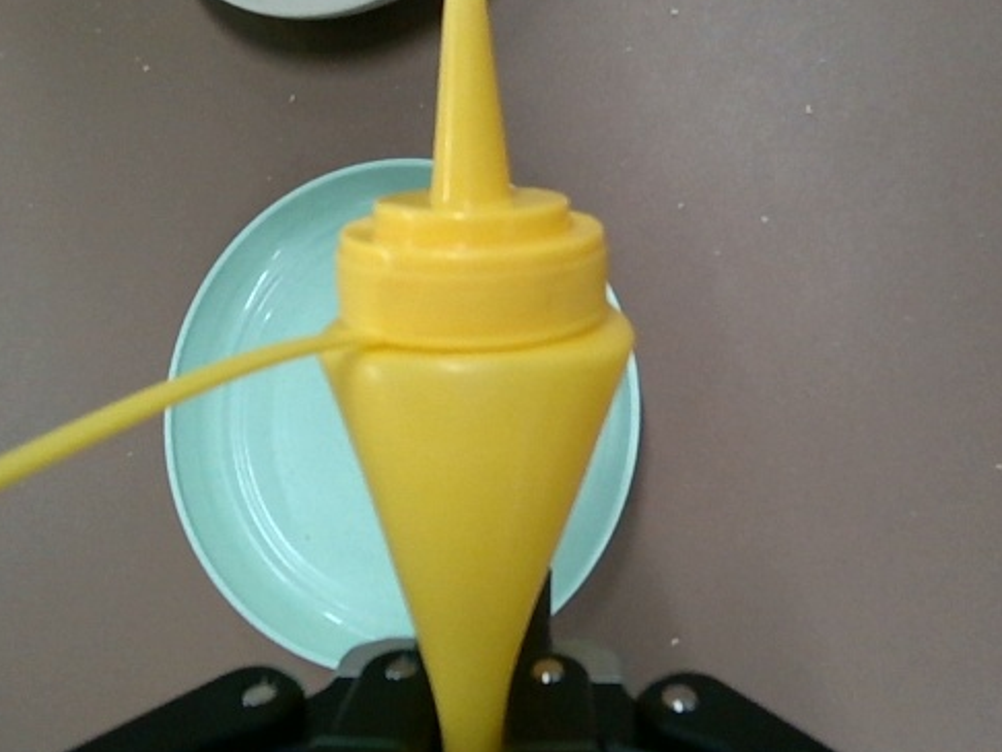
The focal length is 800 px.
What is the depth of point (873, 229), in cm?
29.8
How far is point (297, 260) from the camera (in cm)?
33.9
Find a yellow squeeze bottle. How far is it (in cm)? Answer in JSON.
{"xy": [475, 392], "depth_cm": 10.4}
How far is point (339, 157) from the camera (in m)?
0.356
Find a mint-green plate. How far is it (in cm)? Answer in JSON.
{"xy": [269, 489], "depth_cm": 33.4}
